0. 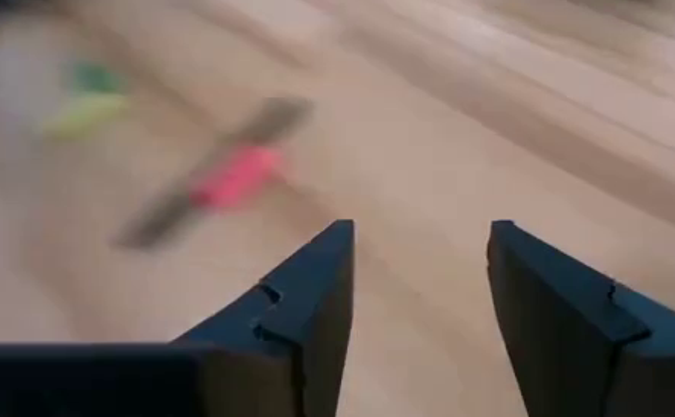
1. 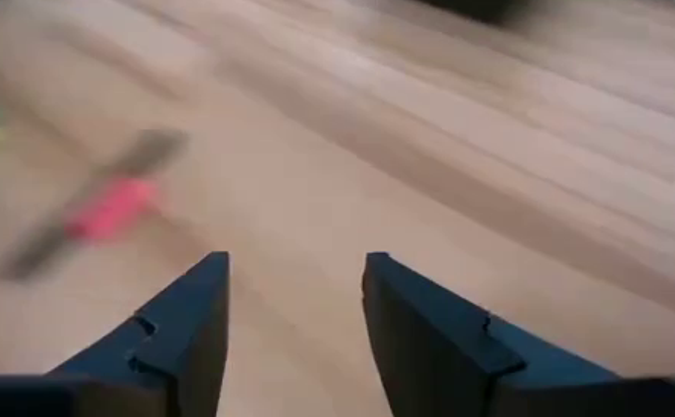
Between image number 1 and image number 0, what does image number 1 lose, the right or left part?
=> Left
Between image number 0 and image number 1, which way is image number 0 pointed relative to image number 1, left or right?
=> Left
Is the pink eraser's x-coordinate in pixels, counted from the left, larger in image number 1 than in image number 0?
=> No
